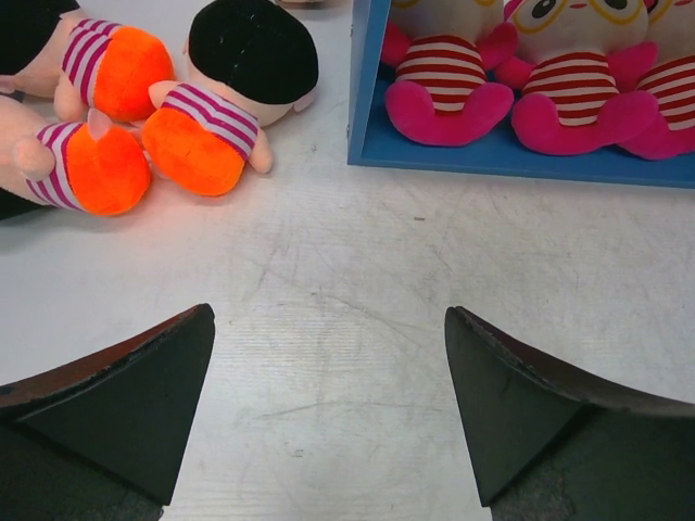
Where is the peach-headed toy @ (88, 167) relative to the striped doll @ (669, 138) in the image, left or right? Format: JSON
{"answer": "left"}

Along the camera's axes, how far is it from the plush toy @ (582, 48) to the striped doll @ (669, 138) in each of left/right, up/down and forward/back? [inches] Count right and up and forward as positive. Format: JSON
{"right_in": 4, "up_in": -3, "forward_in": 1}

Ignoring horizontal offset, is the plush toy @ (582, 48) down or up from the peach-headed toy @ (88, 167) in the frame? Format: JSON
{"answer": "up"}

